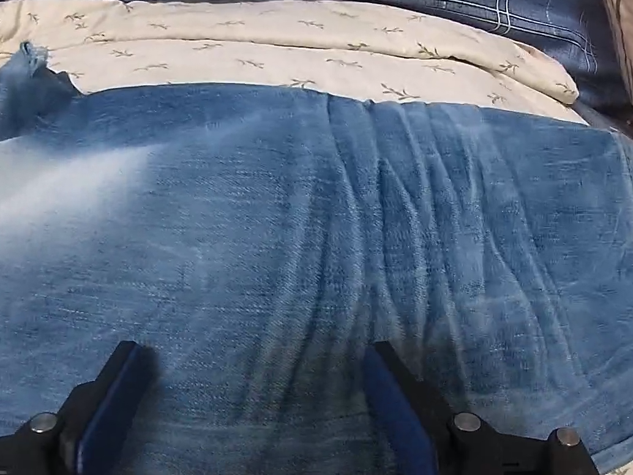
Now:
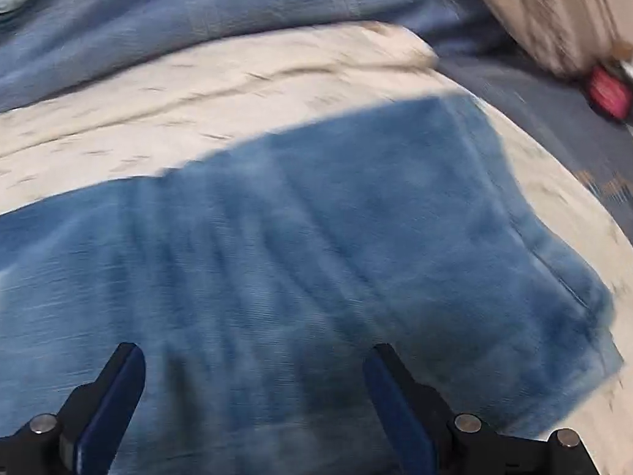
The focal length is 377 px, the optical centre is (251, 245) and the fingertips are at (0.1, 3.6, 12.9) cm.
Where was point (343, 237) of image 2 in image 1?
[537, 230]
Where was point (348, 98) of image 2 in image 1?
[513, 103]
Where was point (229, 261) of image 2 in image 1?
[447, 216]
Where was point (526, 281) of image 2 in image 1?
out of view
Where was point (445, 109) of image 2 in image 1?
[617, 148]
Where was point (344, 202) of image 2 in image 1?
[540, 197]
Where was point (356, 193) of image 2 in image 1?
[548, 193]
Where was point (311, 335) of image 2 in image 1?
[510, 312]
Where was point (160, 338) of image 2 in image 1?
[364, 277]
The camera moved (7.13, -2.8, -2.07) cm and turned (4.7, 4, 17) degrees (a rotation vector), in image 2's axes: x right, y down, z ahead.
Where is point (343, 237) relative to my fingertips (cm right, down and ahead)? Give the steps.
In image 1: (537, 230)
Lens distortion: too large to triangulate
Depth by eye ≈ 16.1 cm
Right of the camera = (x - centre x) · depth / focal length = (343 - 251) · 16.1 / 377 = 3.9 cm
Down from the camera = (y - centre y) · depth / focal length = (237 - 245) · 16.1 / 377 = -0.3 cm
From the fingertips = (right, down, depth) - fingertips = (3.9, -0.3, 16.1) - (0.1, 3.6, 12.9) = (3.8, -3.9, 3.2) cm
If I closed now, would that point be between the fingertips? no
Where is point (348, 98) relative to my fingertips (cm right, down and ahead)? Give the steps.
In image 1: (513, 103)
Lens distortion: too large to triangulate
Depth by eye ≈ 25.7 cm
Right of the camera ≈ 7.1 cm
Down from the camera ≈ -10.8 cm
From the fingertips = (right, down, depth) - fingertips = (7.1, -10.8, 25.7) - (0.1, 3.6, 12.9) = (7.0, -14.4, 12.8) cm
If I closed now, would that point be between the fingertips? no
